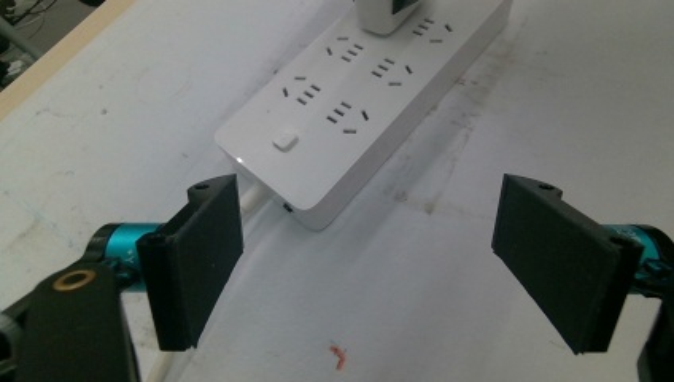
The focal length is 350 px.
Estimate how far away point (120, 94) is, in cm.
29.3
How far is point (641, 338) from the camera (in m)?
0.15
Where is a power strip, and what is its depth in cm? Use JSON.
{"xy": [318, 129], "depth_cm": 20.1}
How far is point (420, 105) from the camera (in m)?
0.21
